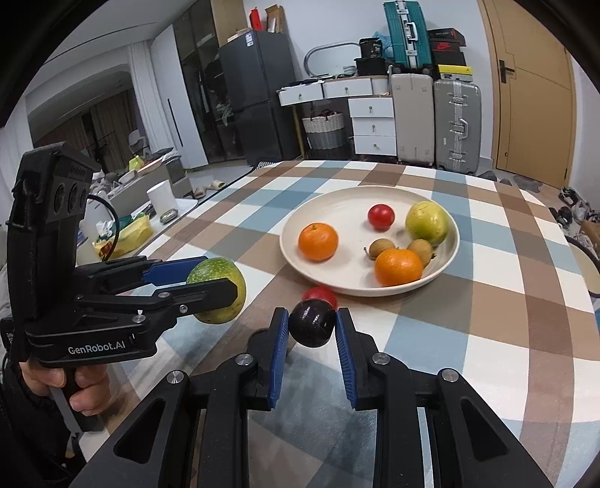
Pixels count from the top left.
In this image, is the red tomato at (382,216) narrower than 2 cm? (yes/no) no
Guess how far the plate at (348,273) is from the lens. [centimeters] Estimated at 22.1 cm.
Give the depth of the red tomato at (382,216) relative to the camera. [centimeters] 25.1 cm or so.
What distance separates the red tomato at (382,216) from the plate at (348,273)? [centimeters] That's roughly 8.3 cm.
